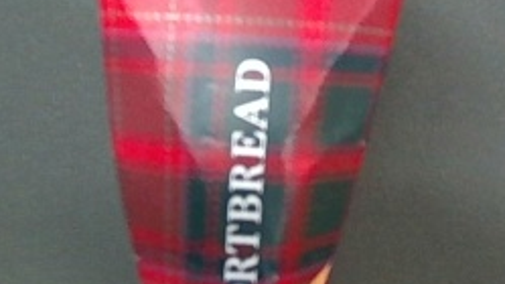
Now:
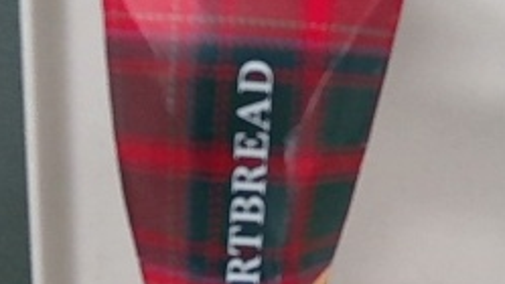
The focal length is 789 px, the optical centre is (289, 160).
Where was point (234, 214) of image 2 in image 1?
moved
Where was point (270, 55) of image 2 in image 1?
moved
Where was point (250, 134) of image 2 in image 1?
moved
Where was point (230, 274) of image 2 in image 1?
moved
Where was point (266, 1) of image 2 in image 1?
moved
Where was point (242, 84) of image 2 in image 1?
moved
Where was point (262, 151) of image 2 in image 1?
moved
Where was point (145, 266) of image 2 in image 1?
moved
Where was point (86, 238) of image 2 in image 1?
out of view
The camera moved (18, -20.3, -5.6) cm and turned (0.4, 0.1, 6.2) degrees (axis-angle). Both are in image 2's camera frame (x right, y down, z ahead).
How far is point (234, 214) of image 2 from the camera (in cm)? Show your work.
Same point in image 1: it moved, so can't triangulate
Estimated depth: about 10.6 cm
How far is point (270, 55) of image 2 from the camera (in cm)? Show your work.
Same point in image 1: it moved, so can't triangulate
Estimated depth: about 10.1 cm
